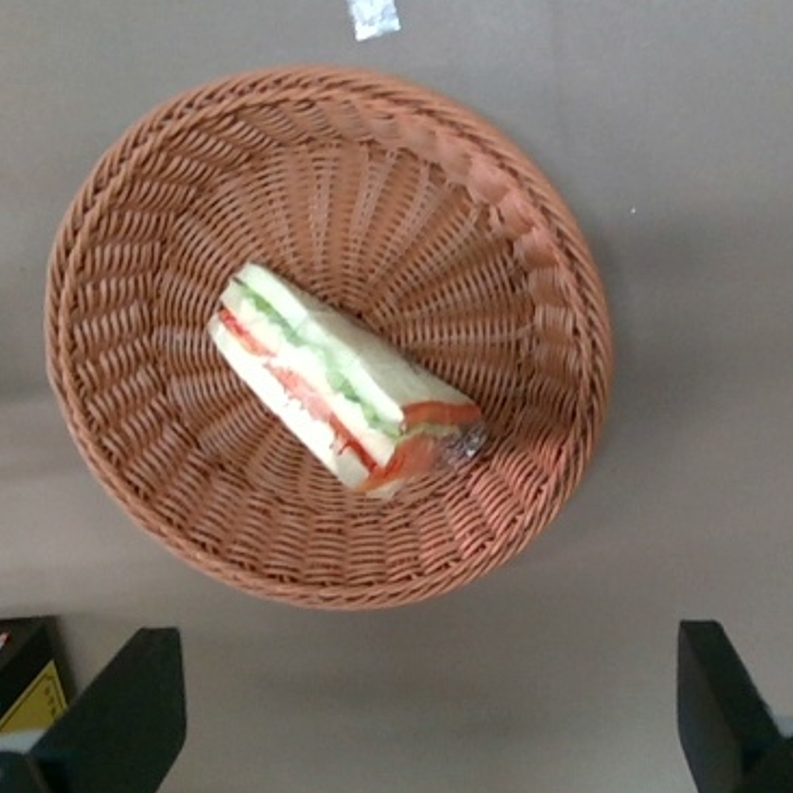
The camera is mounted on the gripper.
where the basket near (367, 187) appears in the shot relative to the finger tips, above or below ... Above.
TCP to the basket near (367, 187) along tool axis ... 304 mm.
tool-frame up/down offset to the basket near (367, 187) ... 78 mm up.
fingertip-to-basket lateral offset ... 50 mm left.
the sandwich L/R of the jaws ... Left.
